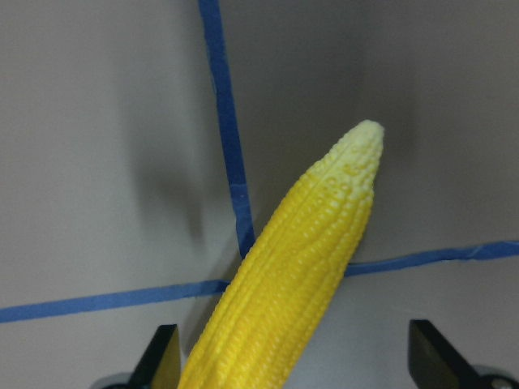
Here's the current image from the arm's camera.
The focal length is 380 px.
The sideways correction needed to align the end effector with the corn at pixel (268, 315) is 10 millimeters to the left.
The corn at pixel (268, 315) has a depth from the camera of 182 millimeters.
